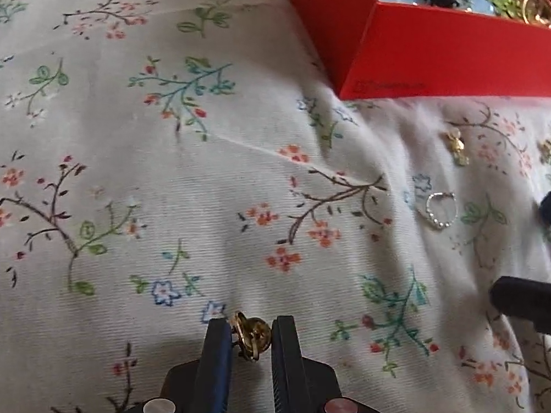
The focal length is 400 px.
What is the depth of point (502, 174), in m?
0.17
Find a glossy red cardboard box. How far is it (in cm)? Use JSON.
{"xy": [447, 58], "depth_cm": 16.4}
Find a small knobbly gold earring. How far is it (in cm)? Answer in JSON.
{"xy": [249, 342], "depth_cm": 12.1}
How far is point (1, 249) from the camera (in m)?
0.13
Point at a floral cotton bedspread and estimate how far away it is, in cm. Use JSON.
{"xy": [63, 123], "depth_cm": 15.8}
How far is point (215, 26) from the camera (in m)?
0.19
